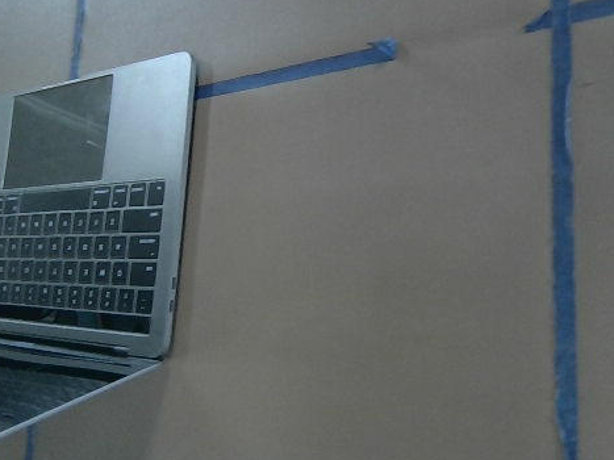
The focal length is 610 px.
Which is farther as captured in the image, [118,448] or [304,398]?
[118,448]

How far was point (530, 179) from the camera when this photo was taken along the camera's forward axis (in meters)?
0.286

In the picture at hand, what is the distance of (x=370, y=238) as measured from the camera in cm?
33.5

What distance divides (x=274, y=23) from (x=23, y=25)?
13.23 inches

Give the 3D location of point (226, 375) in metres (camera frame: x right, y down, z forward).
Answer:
(-0.050, 0.090, 0.382)

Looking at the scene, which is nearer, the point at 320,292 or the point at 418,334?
the point at 418,334

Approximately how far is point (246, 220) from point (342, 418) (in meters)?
0.137

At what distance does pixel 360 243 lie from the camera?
1.110 ft

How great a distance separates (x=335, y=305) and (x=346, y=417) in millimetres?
60

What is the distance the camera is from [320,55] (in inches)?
14.82

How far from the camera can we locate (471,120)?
1.015ft

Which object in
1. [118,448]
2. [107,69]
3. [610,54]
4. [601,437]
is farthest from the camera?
[107,69]

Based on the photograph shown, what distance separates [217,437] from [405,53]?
256mm

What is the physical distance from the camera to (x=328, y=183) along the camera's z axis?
358 mm

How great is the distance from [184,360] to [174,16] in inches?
10.12

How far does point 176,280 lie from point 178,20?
20.0cm

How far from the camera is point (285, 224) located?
1.219 feet

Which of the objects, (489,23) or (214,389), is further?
(214,389)

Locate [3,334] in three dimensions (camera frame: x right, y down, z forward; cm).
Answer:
(-25.2, 8.7, 52.2)

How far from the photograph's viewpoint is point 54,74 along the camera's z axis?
561 mm

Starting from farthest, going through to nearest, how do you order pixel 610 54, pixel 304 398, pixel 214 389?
pixel 214 389
pixel 304 398
pixel 610 54

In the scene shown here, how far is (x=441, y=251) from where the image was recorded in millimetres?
309

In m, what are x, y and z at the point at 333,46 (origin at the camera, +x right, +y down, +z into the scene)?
(0.016, -0.113, 0.371)
